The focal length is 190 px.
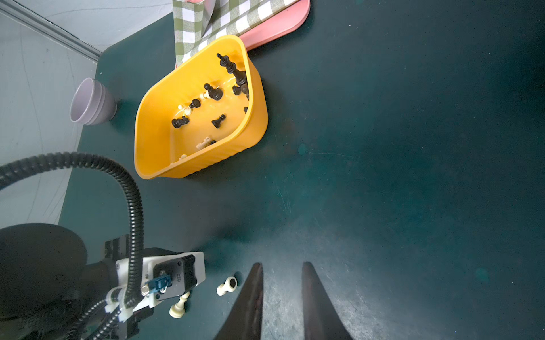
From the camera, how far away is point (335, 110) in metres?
0.27

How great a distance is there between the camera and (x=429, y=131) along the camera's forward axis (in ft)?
0.70

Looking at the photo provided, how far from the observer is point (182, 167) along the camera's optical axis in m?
0.30

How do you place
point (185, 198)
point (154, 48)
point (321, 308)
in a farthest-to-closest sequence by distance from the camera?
point (154, 48), point (185, 198), point (321, 308)

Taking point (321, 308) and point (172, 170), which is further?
point (172, 170)

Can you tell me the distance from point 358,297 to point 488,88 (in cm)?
24.7

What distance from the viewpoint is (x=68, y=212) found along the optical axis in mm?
542

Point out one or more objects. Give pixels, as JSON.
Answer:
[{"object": "box", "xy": [206, 163]}]

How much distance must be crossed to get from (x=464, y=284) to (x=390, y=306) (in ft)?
0.22

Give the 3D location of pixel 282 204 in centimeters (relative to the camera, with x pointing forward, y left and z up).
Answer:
(26.9, -0.9, -5.0)

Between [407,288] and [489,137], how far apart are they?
0.536 feet

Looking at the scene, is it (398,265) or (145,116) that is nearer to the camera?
(398,265)

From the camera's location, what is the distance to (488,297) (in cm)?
16.8

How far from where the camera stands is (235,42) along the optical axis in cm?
28.0

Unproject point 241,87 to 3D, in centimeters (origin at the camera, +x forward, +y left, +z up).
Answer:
(33.0, 6.0, 12.7)

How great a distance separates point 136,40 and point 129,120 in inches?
10.37

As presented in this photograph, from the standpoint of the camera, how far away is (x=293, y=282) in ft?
0.79

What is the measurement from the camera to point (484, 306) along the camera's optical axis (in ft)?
0.55
